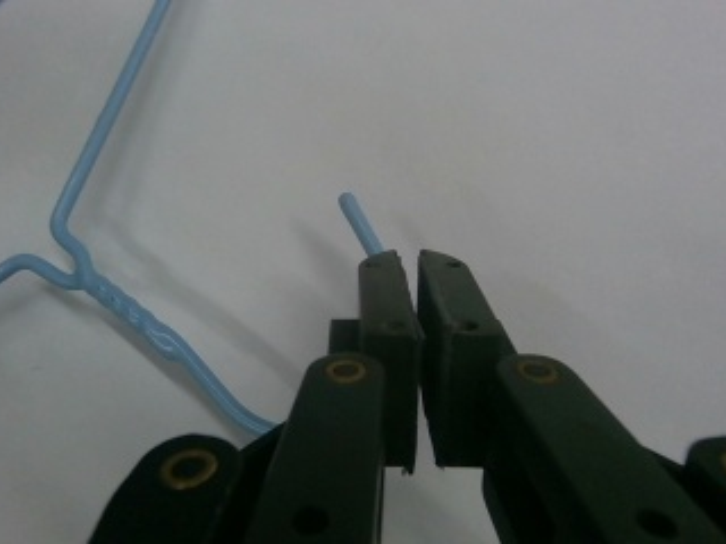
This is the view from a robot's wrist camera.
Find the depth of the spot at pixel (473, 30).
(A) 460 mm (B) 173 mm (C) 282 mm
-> (B) 173 mm
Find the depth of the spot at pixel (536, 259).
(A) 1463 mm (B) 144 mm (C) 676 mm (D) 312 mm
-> (B) 144 mm
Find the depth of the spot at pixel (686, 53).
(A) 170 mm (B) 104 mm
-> (A) 170 mm
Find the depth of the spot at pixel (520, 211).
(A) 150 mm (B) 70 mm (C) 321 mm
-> (A) 150 mm
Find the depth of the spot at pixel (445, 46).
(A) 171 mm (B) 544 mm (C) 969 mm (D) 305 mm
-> (A) 171 mm
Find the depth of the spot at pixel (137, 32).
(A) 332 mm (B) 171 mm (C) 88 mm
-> (B) 171 mm
